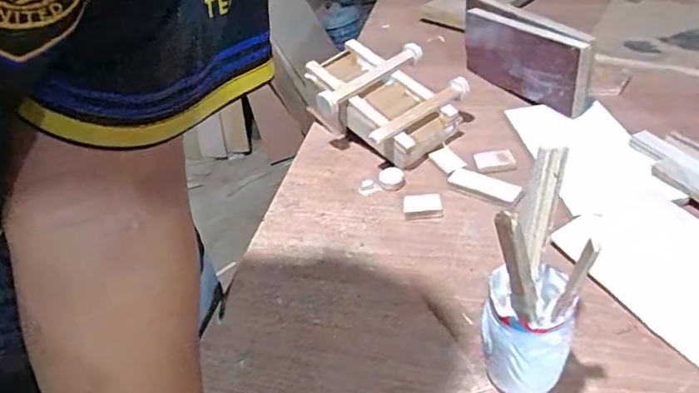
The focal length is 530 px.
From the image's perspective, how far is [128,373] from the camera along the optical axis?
0.824ft

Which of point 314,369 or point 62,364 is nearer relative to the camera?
point 62,364

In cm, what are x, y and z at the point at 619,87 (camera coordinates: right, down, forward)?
(35.2, -14.3, 68.8)

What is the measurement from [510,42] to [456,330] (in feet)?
1.39

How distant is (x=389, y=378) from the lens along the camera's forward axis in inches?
17.34

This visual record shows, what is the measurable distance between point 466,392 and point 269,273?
0.23 meters

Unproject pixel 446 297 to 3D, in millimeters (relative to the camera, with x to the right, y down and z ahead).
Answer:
(91, 95, 494)

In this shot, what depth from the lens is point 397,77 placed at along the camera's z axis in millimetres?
689

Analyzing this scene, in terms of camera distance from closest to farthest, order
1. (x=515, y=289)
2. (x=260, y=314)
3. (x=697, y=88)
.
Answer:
(x=515, y=289)
(x=260, y=314)
(x=697, y=88)

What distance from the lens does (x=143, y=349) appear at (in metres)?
0.25

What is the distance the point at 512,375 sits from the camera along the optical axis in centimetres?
38.9

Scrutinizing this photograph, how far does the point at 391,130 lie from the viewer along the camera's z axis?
1.999ft

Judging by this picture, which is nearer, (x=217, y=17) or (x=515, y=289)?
(x=217, y=17)

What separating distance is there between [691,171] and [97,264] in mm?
572

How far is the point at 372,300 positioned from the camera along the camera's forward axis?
50.5 centimetres

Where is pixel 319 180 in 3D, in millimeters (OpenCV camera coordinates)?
(-36, -20, 644)

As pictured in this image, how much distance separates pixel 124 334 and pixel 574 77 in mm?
561

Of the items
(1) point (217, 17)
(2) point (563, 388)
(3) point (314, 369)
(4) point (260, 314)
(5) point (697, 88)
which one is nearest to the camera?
(1) point (217, 17)

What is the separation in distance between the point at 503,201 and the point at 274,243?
253 mm

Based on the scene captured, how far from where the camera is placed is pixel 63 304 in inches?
9.86

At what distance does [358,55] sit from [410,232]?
271 mm

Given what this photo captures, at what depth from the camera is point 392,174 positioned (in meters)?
0.63
